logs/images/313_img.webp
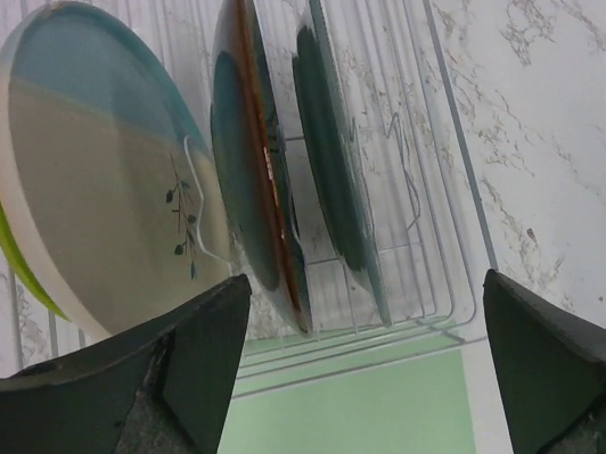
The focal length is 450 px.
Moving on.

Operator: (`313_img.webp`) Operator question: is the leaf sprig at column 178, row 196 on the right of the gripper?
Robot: no
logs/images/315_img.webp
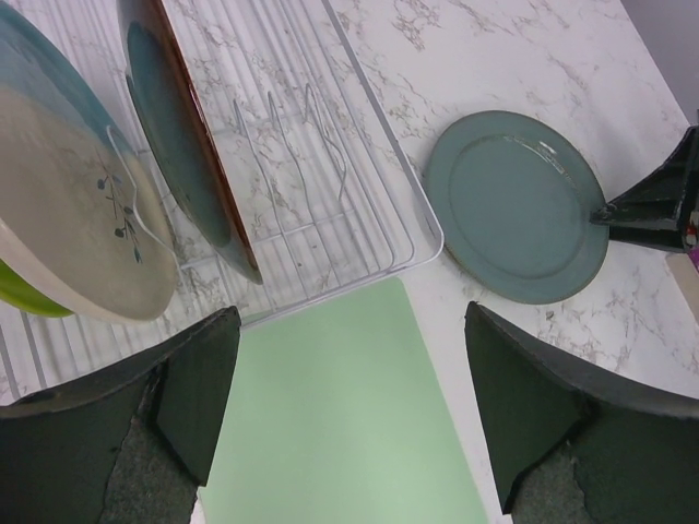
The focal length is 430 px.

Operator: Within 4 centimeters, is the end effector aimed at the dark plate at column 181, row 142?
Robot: no
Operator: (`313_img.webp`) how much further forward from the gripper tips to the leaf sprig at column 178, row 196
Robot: Still 13.9 centimeters.
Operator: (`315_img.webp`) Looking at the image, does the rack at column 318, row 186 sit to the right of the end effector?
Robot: no
